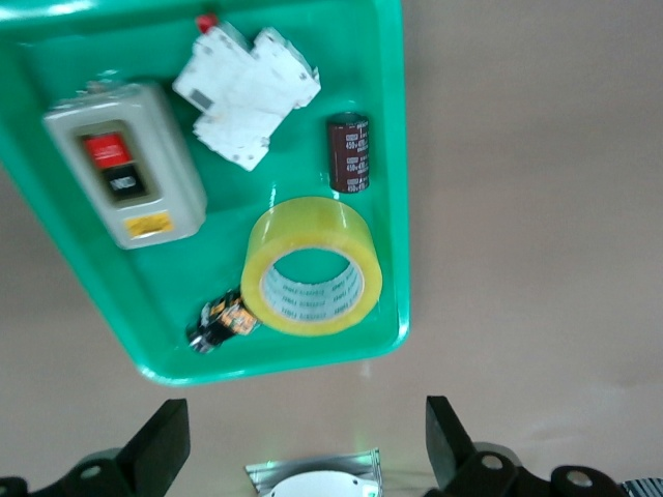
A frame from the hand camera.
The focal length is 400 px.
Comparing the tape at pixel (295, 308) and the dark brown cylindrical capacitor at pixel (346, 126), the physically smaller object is the dark brown cylindrical capacitor.
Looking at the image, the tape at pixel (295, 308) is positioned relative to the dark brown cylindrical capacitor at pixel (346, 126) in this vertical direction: down.
